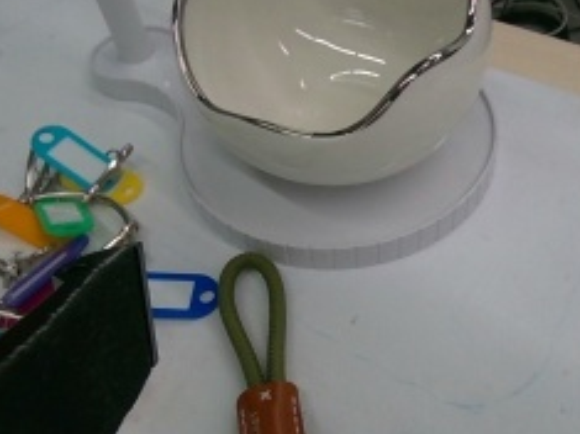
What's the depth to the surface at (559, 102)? I'd estimate 0.29 m.
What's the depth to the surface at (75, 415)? I'd estimate 0.07 m.
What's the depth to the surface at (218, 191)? I'd estimate 0.26 m.
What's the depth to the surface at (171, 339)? I'd estimate 0.23 m.
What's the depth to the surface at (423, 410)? I'd estimate 0.20 m.
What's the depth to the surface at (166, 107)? I'd estimate 0.32 m.
